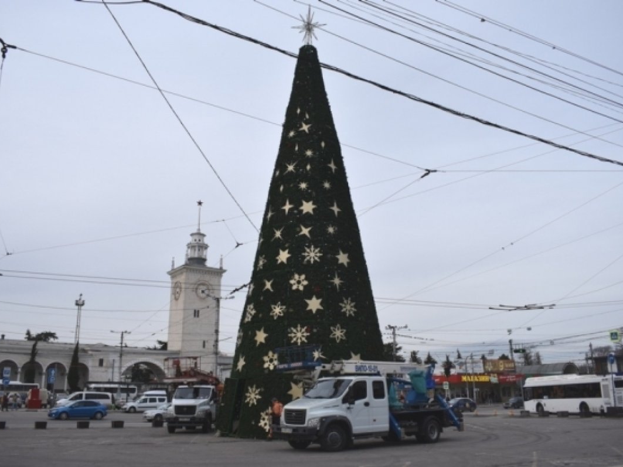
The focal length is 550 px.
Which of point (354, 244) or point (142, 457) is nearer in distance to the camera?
point (142, 457)

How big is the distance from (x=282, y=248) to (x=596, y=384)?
2602cm

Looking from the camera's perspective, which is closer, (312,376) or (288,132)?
(312,376)

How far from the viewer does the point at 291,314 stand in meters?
18.1

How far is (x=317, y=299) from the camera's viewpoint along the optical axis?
1803cm

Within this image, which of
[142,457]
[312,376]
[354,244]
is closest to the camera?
[142,457]

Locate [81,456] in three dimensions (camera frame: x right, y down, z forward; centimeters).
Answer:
(-589, 571, 1388)

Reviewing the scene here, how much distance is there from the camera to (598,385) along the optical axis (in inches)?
1354

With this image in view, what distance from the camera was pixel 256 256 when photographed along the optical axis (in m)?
20.1

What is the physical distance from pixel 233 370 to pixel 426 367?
6.69 meters

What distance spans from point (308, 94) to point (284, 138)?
1933mm

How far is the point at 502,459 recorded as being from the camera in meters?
12.7

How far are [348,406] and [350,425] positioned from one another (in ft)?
1.70

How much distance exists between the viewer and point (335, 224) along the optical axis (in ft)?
63.6

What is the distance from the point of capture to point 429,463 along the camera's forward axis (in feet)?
39.1

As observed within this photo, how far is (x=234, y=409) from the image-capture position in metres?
18.9

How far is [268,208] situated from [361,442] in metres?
8.85

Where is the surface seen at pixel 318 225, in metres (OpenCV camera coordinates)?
(0.24, -0.29, 19.08)

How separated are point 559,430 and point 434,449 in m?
9.94

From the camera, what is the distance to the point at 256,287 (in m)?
19.3

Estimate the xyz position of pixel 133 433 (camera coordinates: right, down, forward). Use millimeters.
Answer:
(-7973, 8939, 24302)

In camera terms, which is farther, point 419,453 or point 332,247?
point 332,247

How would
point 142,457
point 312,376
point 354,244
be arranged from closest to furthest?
point 142,457 → point 312,376 → point 354,244
